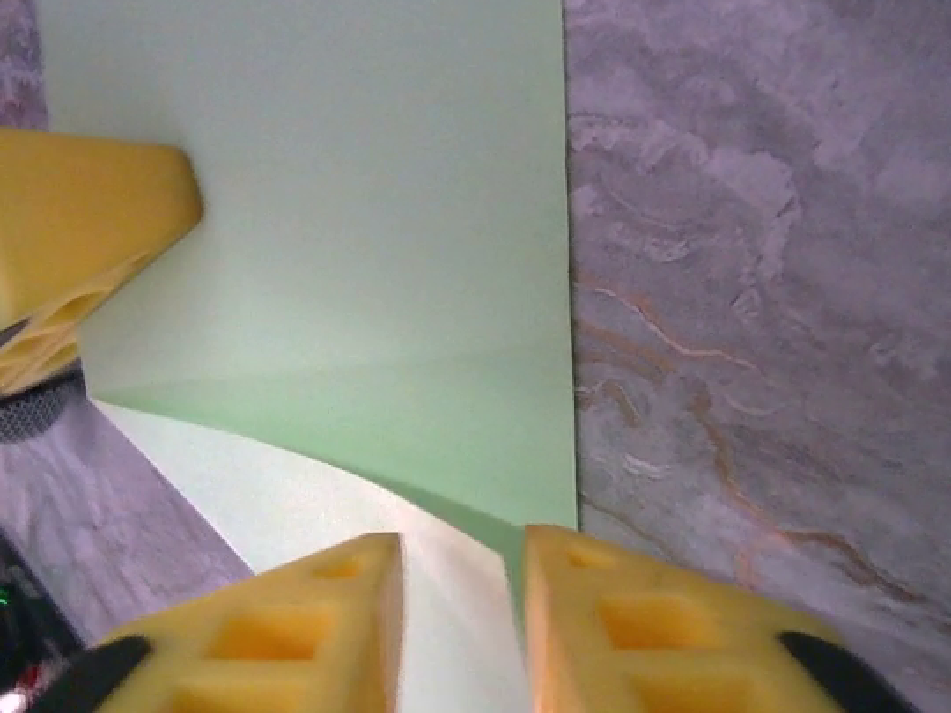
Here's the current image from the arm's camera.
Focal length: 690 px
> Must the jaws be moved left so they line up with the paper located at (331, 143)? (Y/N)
Y
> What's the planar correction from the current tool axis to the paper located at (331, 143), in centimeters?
Shift 3 cm to the left and 4 cm up.
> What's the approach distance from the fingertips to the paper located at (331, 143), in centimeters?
9 cm in the pointing direction.
